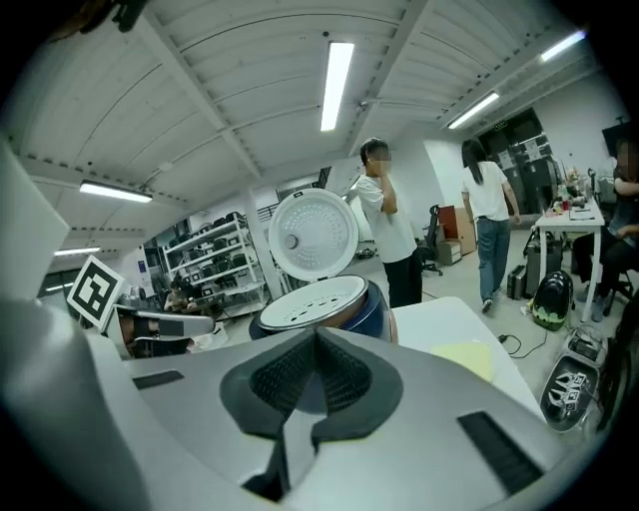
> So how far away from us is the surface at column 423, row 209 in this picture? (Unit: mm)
about 2794 millimetres
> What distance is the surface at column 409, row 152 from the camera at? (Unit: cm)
about 256.7 centimetres
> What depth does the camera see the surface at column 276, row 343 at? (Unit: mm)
about 80 millimetres
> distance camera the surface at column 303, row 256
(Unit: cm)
about 45.2 centimetres
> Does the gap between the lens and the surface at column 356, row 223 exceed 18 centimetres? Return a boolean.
true
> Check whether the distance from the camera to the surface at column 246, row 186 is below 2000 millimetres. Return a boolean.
false
